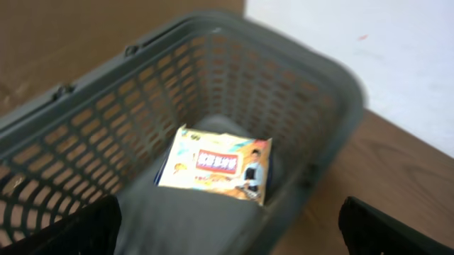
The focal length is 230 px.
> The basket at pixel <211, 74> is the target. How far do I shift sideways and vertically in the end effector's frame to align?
To center the basket at pixel <211, 74> on the tool axis, the gripper moves 34 millimeters left and 35 millimeters down.
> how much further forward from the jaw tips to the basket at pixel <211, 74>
The remaining forward travel before the fingers are even with the basket at pixel <211, 74> is 388 millimeters.
